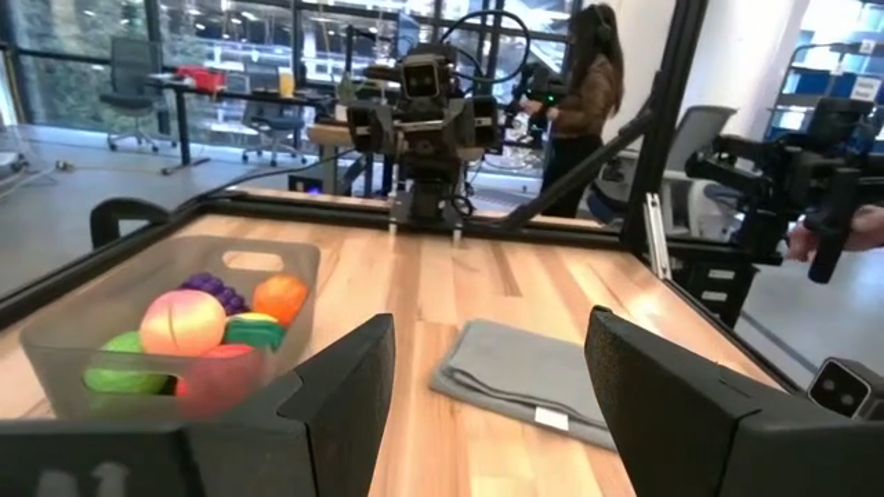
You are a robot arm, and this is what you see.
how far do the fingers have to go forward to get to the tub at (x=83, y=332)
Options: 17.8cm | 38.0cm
17.8cm
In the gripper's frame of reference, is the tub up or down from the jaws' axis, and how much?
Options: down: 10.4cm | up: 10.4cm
down: 10.4cm
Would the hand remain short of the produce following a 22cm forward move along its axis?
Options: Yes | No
No
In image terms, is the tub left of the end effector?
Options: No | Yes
Yes
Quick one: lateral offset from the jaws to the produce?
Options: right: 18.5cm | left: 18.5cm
left: 18.5cm
